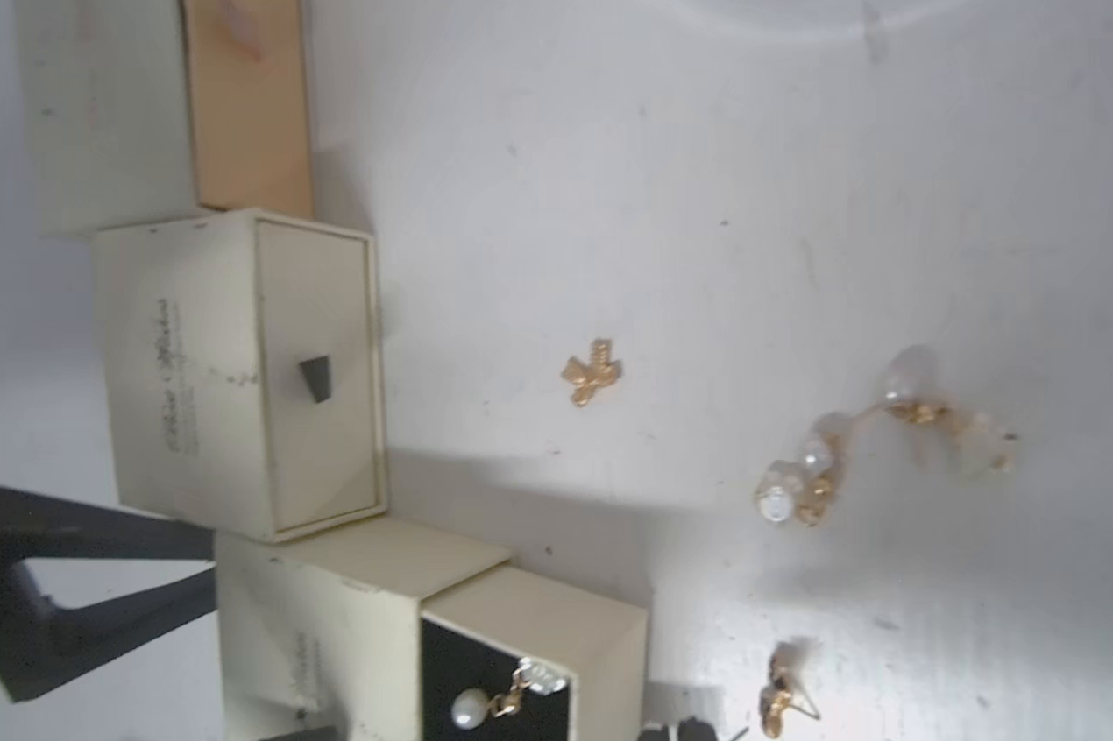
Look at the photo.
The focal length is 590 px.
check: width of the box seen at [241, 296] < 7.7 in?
Yes
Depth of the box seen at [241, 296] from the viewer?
5.8 in
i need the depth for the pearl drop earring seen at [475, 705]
5.9 in
